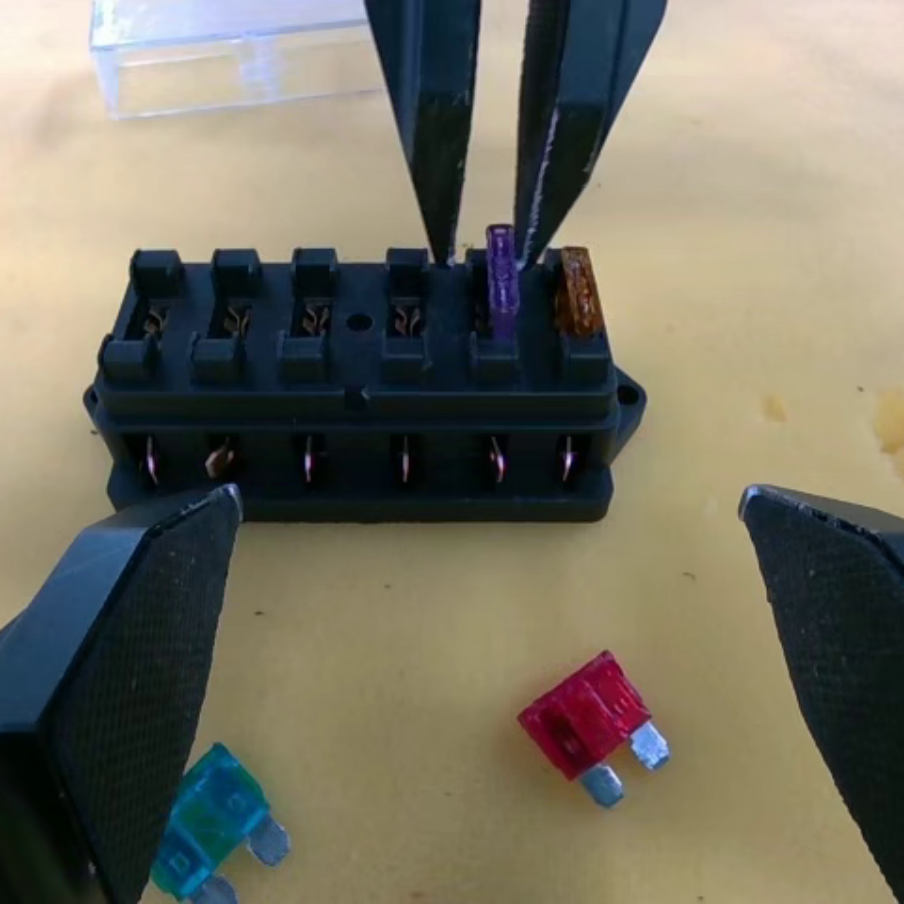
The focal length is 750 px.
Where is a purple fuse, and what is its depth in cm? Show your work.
Position in the image: (500, 289)
Opposite edges: (500, 224), (505, 337)
Span in pixels = √((505 - 500)² + (337 - 224)²) = 113 px
Actual span ≈ 2.0 cm
Distance = focal length × actual span / span in pixels = 750 × 2.0 / 113 = 13.3 cm
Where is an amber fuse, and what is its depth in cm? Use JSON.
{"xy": [579, 296], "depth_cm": 13.4}
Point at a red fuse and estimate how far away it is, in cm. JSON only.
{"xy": [586, 718], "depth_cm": 11.9}
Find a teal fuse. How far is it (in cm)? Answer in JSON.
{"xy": [209, 822], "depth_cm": 11.1}
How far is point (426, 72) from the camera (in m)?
0.105
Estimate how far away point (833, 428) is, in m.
0.158
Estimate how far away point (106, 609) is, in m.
0.066
